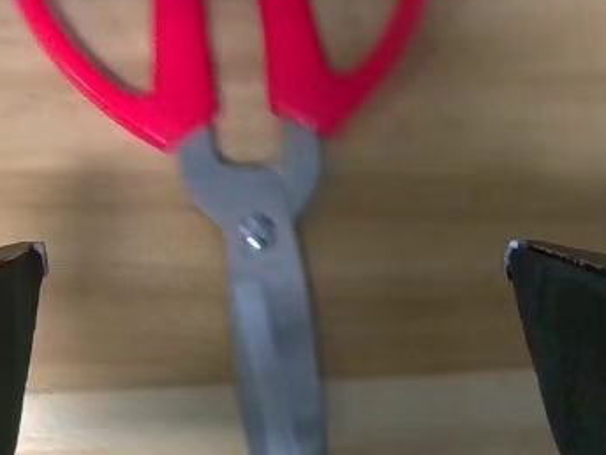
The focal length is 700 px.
> Could you estimate how far the blades at column 266, row 307 is from the camera (cm)?
12.3 centimeters
> What's the 3D distance pixel column 55, row 60 to the blades at column 266, row 307 (cm)?
6.1 centimeters
> Please give distance of pixel column 571, row 170 from pixel column 104, row 369. (in cm)
9.4 centimeters
> Estimate depth: pixel column 524, row 168. (in cm)
13.6 centimeters
> Camera distance of pixel column 571, row 170 (cm)?
13.7 centimeters
> how far away is pixel column 74, row 452 from the camera in this shot
(in cm)
11.8 centimeters
> How far does pixel column 462, row 408 sit from pixel column 74, row 452 (cm)?
6.7 centimeters
> What's the distance from my viewpoint to pixel column 420, row 228 (cm)?
13.1 centimeters
